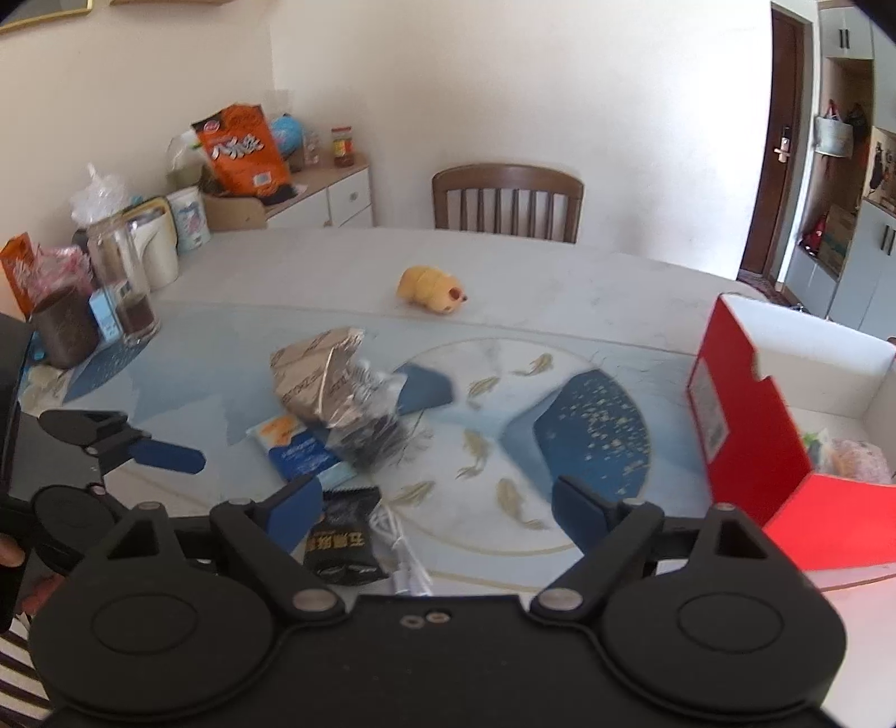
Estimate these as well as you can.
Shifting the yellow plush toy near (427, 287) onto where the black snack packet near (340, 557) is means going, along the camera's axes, 4.3 centimeters to the left, 20.6 centimeters down and 24.2 centimeters back.
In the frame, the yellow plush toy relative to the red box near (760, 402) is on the left.
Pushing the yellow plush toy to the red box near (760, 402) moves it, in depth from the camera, closer
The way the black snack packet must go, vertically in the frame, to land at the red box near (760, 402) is up.
